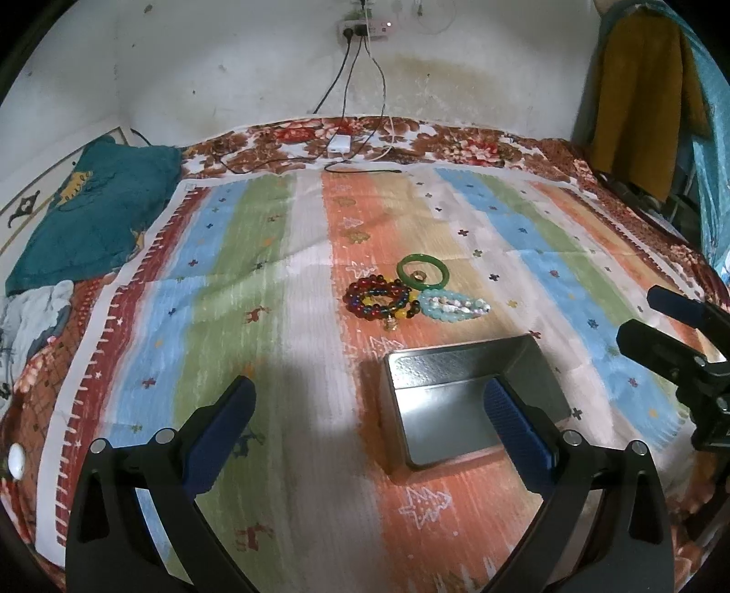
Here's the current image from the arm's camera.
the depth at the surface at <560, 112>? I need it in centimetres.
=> 89
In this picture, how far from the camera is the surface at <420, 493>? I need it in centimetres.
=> 19
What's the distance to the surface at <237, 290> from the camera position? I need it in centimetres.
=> 34
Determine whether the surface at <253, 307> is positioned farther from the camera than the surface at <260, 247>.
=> No.
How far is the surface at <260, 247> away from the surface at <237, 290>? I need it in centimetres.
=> 10
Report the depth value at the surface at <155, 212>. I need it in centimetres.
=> 50
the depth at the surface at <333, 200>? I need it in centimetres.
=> 53
